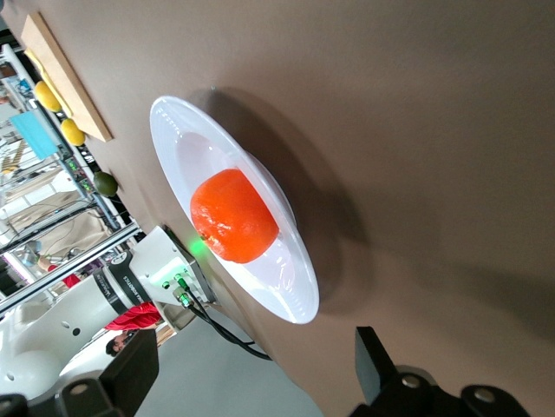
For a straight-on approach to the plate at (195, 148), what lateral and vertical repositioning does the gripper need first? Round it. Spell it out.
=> Left: two inches, up: four inches.
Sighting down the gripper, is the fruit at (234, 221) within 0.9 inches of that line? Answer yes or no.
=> No.
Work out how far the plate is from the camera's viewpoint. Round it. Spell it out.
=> Twelve inches.
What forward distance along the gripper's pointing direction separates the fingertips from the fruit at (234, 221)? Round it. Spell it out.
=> Three inches.
